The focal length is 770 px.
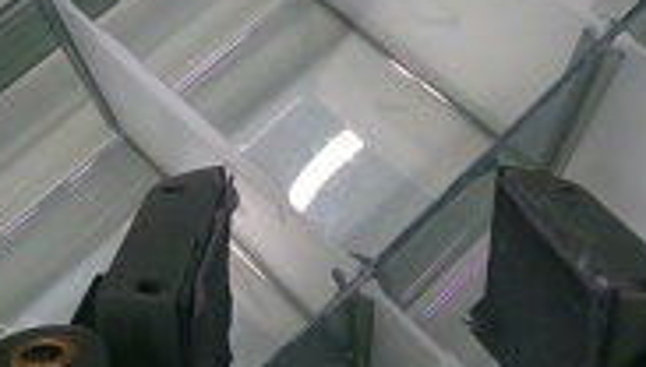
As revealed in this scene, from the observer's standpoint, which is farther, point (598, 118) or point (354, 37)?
point (354, 37)

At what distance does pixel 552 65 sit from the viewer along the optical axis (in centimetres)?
11.8

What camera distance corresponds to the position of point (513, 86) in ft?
0.427

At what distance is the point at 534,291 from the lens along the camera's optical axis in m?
0.080

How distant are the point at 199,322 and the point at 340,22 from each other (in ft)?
0.320

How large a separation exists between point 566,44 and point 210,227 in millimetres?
62

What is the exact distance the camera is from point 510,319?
88 millimetres

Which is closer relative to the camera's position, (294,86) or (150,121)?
(150,121)

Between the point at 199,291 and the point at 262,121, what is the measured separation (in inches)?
3.11

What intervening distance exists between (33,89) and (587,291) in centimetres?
11.5

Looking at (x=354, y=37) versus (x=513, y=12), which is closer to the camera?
(x=513, y=12)

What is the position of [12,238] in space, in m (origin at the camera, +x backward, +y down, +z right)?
(-0.139, 0.010, -0.057)

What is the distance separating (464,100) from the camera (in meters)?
0.145

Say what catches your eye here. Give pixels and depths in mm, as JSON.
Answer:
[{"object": "divider crossing", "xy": [361, 315], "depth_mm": 97}]

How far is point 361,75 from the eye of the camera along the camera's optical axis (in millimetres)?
151

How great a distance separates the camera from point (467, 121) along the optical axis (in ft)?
0.478

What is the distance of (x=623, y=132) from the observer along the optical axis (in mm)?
115

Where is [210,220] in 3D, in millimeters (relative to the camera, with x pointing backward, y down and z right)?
(-81, 4, -12)
